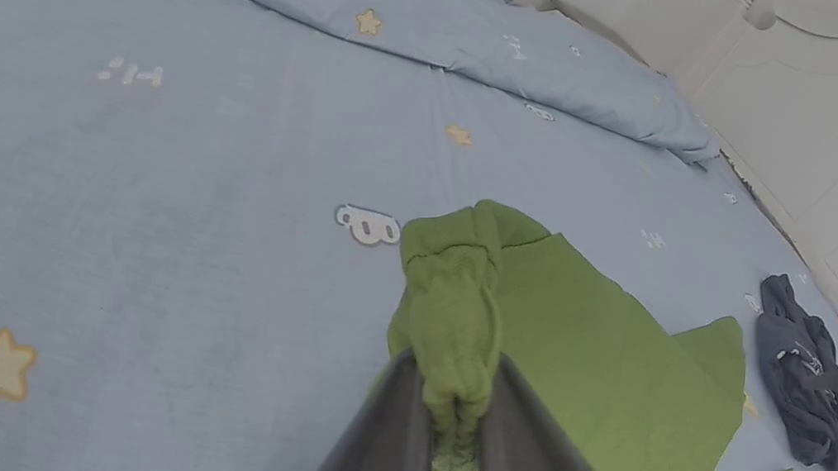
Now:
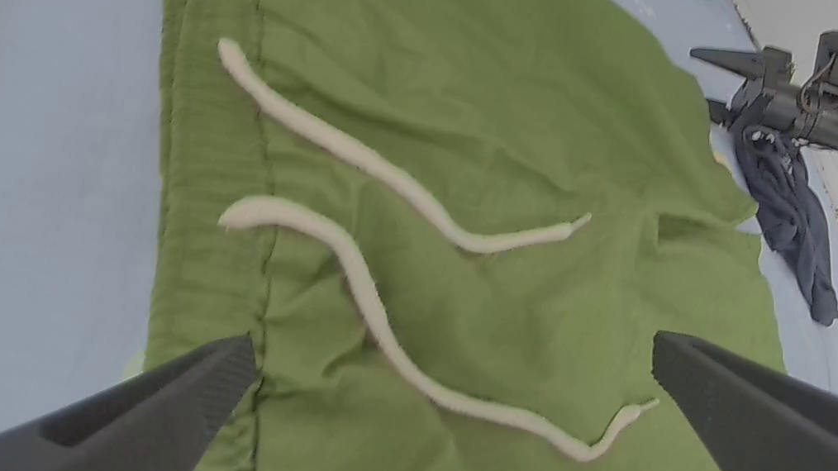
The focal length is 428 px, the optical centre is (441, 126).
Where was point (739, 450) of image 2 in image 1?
on the gripper
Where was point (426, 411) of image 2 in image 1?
out of view
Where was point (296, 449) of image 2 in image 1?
out of view
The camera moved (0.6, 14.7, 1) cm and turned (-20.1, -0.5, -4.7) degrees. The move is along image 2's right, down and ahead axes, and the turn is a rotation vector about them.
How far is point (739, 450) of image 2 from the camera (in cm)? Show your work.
Same point in image 1: it moves with the camera, so can't triangulate
Depth by eye ≈ 5.3 cm
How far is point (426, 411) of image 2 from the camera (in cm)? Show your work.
Same point in image 1: out of view, so can't triangulate
Depth by eye ≈ 11.4 cm
